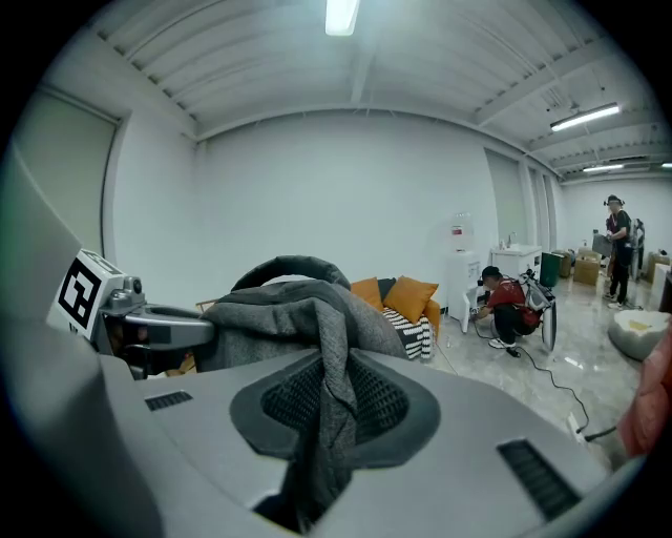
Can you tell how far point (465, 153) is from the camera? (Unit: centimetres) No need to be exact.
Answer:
194cm
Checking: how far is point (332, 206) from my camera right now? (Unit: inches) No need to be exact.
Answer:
77in
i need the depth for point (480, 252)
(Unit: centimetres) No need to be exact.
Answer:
214cm
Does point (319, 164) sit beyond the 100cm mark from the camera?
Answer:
yes
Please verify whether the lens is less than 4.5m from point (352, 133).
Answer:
yes
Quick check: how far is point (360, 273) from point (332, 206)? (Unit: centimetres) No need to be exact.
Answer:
95cm
